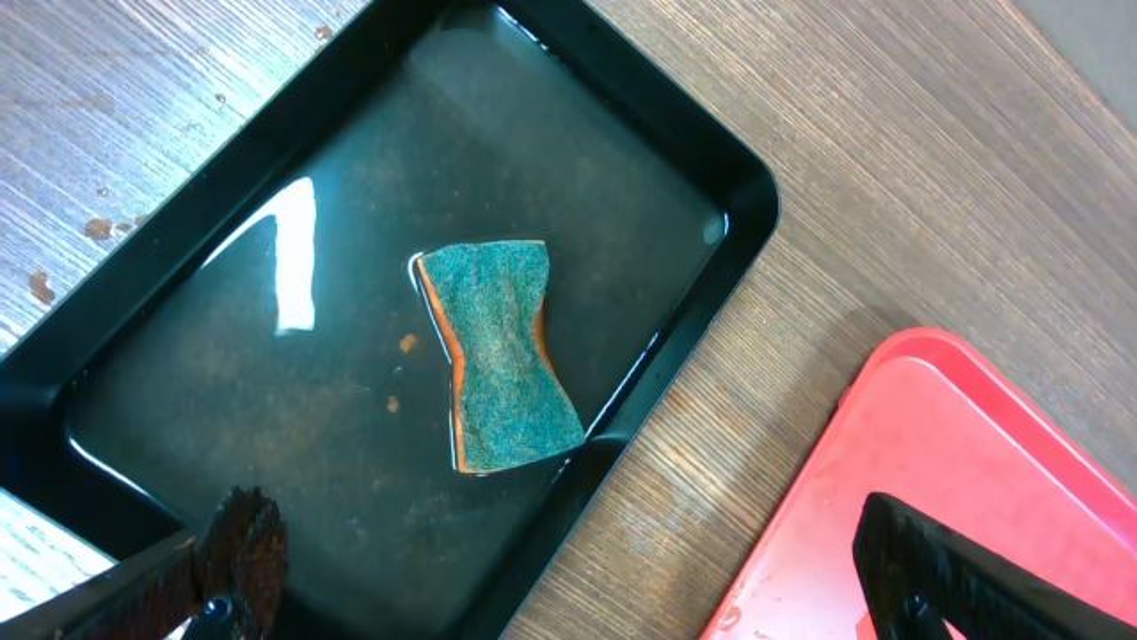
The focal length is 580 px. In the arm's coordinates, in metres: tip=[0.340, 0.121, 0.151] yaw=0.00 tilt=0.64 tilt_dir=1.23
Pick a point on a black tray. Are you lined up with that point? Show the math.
Black tray: at (162, 409)
Going straight down, the gripper lands at: (481, 454)
Offset right in the picture ≈ -0.120 m
Offset up in the picture ≈ 0.015 m
Picture right, in the arm's axes = (cos(yaw), sin(yaw)) = (cos(0.00), sin(0.00)) = (1.000, 0.000)
Picture up, in the arm's axes = (-sin(yaw), cos(yaw)) = (0.000, 1.000)
Move = offset right · picture right + offset up · picture up = -0.120 · (1.000, 0.000) + 0.015 · (0.000, 1.000) = (-0.120, 0.015) m
New position = tip + move = (0.340, 0.121) + (-0.120, 0.015) = (0.220, 0.136) m
Length of the move = √((-0.120)² + 0.015²) = 0.121 m
Lined up (within 0.02 m)? 0.121 ≥ 0.02, so no
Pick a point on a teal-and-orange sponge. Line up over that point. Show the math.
Teal-and-orange sponge: at (503, 356)
Going straight down, the gripper lands at: (481, 454)
Offset right in the picture ≈ 0.007 m
Offset up in the picture ≈ 0.038 m
Picture right, in the arm's axes = (cos(yaw), sin(yaw)) = (cos(0.00), sin(0.00)) = (1.000, 0.000)
Picture up, in the arm's axes = (-sin(yaw), cos(yaw)) = (0.000, 1.000)
Move = offset right · picture right + offset up · picture up = 0.007 · (1.000, 0.000) + 0.038 · (0.000, 1.000) = (0.007, 0.038) m
New position = tip + move = (0.340, 0.121) + (0.007, 0.038) = (0.347, 0.159) m
Length of the move = √(0.007² + 0.038²) = 0.039 m
Lined up before the move (within 0.02 m)? 0.039 ≥ 0.02, so no
